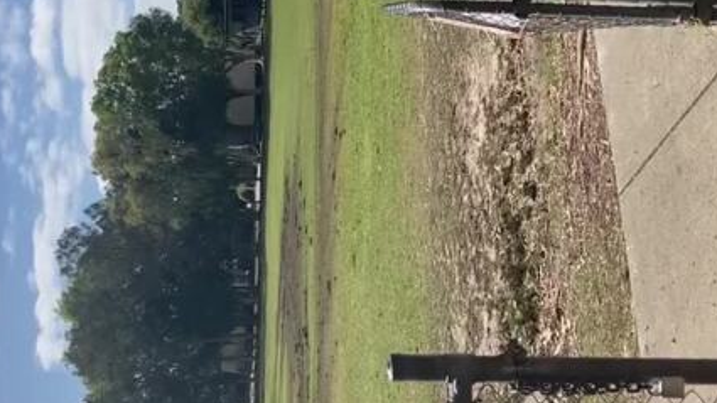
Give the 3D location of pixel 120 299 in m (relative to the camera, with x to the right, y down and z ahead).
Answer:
(-11.44, 4.71, 56.61)

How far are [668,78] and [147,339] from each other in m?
52.6

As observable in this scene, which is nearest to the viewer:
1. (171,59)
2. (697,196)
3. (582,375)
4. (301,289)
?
(582,375)

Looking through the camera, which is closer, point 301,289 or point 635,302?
point 635,302

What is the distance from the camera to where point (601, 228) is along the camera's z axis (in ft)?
24.8

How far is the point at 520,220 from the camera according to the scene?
8.88 metres

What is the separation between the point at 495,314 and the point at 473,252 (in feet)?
2.82

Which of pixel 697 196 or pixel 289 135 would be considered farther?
pixel 289 135

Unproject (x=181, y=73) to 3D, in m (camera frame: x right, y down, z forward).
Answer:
(-7.30, -5.29, 48.76)

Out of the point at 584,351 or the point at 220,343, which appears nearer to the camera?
the point at 584,351

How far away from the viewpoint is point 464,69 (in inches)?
428

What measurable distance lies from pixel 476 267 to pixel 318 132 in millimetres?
9931

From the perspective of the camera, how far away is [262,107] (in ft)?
132

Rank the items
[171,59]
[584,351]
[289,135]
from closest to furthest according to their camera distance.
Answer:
[584,351], [289,135], [171,59]

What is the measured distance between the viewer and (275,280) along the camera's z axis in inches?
1105

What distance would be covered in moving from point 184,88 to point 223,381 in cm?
1676

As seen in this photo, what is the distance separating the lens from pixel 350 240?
15.4 meters

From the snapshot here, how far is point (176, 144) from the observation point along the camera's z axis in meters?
47.8

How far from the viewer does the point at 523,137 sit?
8.99 meters

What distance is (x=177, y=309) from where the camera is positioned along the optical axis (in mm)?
55991

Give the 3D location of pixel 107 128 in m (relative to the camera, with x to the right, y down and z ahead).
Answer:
(-10.59, -3.06, 49.66)

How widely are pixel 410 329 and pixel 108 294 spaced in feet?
154

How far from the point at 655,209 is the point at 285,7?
22693 millimetres
